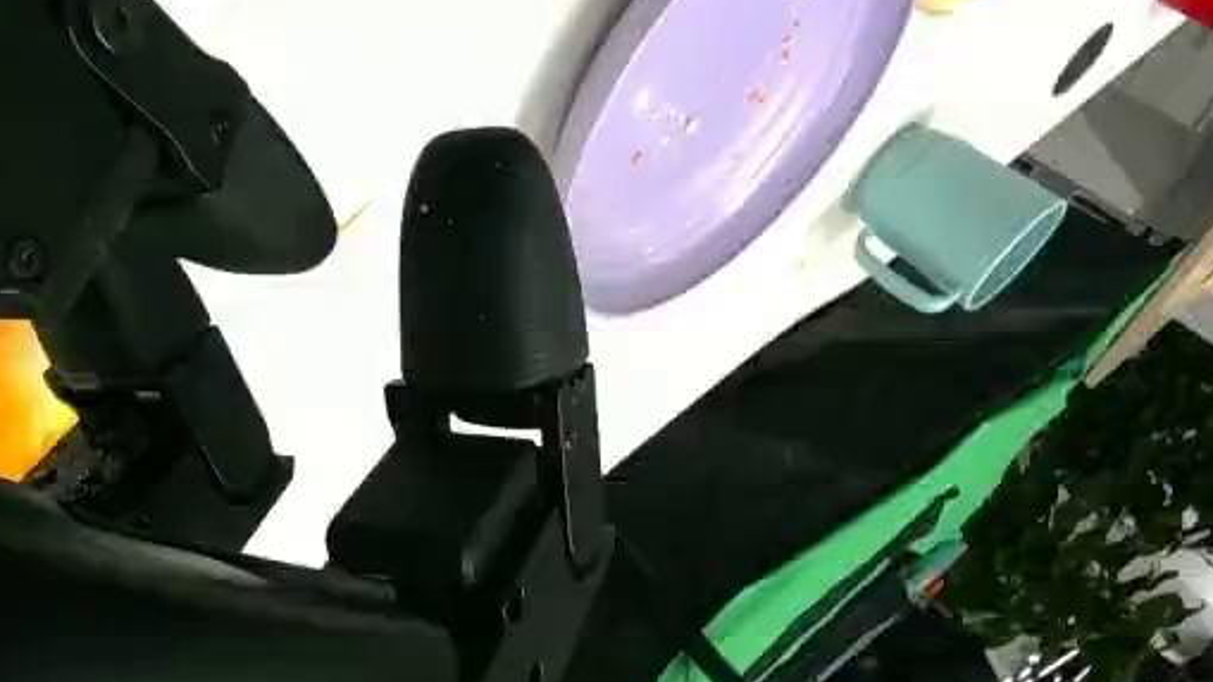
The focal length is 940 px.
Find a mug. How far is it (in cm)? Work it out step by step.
Pixel: (942, 220)
Edges: (855, 176), (1020, 272)
Size in pixels = sqrt((1020 - 855)^2 + (272 - 176)^2) = 191 px
Real size: about 11.8 cm
Depth = focal length * real size / size in pixels = 940 * 11.8 / 191 = 58.1 cm
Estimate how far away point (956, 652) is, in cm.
287.9
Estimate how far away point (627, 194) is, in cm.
38.7
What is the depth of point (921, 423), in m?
0.96
